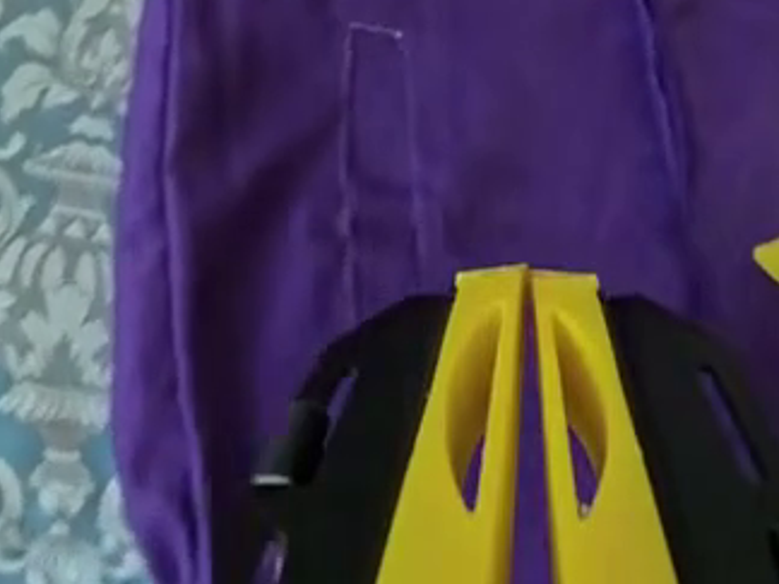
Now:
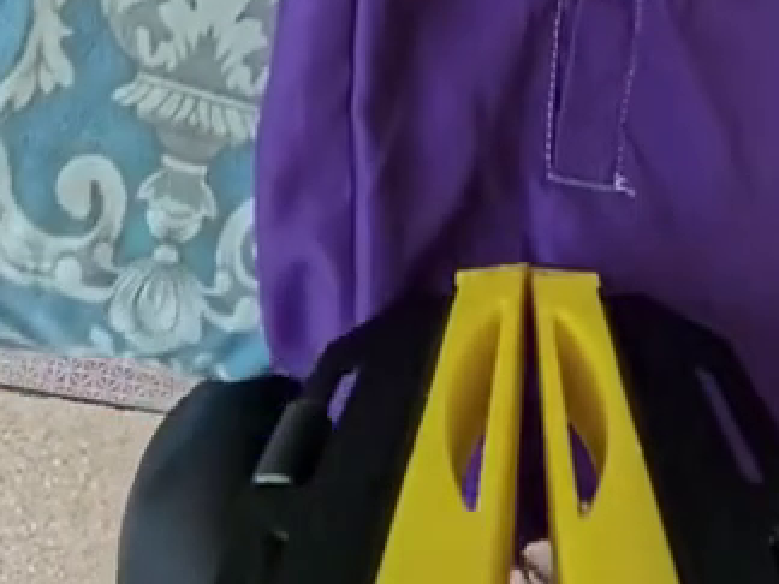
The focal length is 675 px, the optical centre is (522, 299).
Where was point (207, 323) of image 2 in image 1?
[104, 575]
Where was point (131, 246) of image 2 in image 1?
[32, 525]
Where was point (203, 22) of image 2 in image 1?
[56, 330]
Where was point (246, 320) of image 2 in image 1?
[133, 568]
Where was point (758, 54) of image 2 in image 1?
[547, 239]
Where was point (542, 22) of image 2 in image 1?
[337, 273]
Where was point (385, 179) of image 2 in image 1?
[221, 443]
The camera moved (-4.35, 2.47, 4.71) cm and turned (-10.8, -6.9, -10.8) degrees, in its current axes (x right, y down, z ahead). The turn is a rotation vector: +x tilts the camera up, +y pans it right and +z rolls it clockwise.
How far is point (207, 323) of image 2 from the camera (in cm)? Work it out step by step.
Match in image 1: (104, 575)
Lens distortion: too large to triangulate
Depth by eye ~ 20.0 cm
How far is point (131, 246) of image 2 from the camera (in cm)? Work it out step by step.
Match in image 1: (32, 525)
Lens distortion: too large to triangulate
Depth by eye ~ 18.0 cm
